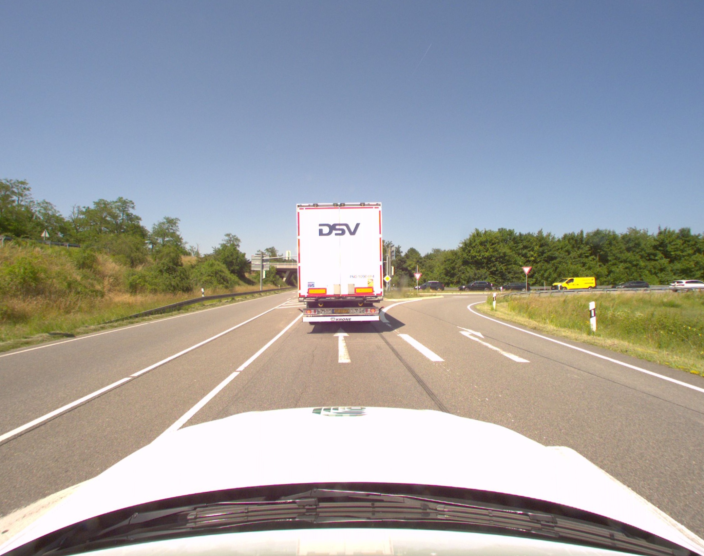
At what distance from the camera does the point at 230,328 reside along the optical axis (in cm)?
1131

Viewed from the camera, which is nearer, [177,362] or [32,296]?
[177,362]

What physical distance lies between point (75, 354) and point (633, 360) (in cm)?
1191

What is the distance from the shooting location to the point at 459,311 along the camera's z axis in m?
18.8

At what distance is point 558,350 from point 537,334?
288 cm

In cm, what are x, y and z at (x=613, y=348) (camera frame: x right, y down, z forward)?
(601, 161, 794)

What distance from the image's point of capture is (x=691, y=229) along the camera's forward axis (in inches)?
2347

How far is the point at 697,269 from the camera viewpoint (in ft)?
182

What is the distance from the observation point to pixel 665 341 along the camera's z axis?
9.92 meters

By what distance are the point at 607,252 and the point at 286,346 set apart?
66.3 m

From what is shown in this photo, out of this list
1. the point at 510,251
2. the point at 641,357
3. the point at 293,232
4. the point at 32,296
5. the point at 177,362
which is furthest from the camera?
the point at 510,251

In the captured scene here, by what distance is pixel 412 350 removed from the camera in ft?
24.4

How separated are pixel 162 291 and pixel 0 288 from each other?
14.0 m

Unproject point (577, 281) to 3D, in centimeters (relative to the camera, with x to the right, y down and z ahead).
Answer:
(3049, 52, 4666)

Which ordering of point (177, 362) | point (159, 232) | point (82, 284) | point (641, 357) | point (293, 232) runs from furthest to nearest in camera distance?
point (159, 232) → point (82, 284) → point (293, 232) → point (641, 357) → point (177, 362)

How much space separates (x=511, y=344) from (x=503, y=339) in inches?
24.0

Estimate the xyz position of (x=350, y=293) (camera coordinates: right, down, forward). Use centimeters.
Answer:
(-9, 48, 1014)

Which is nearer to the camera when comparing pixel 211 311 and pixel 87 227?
pixel 211 311

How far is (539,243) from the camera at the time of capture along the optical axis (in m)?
56.6

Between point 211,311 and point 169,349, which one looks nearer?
point 169,349

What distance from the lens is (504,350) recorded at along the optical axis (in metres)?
7.46

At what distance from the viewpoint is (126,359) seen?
6.61 metres

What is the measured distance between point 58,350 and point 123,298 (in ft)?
46.6
